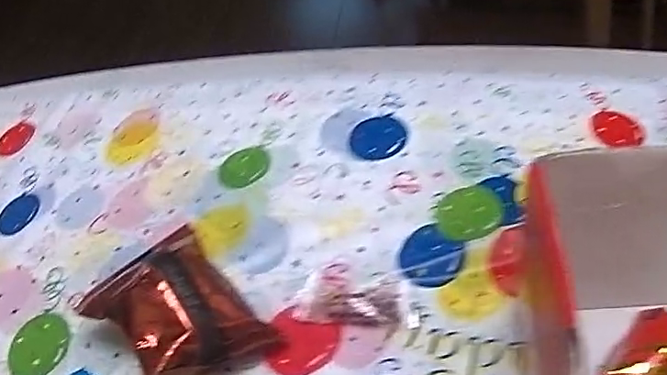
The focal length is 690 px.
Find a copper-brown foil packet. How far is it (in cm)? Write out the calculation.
Position in the image: (177, 309)
Opposite edges: (129, 264), (215, 367)
Apparent span = sqrt((215 - 129)^2 + (367 - 264)^2) = 134 px
Real span: about 7.6 cm
Distance = focal length * real span / apparent span = 690 * 7.6 / 134 = 39.1 cm
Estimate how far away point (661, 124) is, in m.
0.453
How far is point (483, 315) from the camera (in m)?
0.372
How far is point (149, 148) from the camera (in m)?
0.536
